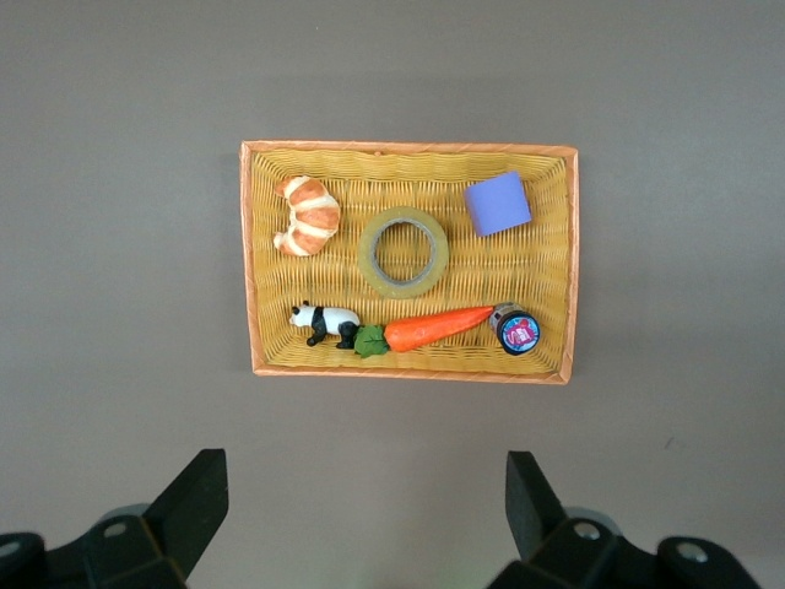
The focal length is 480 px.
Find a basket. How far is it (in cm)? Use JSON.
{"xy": [524, 264], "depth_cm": 62.3}
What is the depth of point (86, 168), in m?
0.629
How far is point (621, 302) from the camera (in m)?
0.634
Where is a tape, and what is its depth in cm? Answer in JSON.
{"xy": [394, 288], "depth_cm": 59.1}
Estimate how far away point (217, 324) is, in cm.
65.4
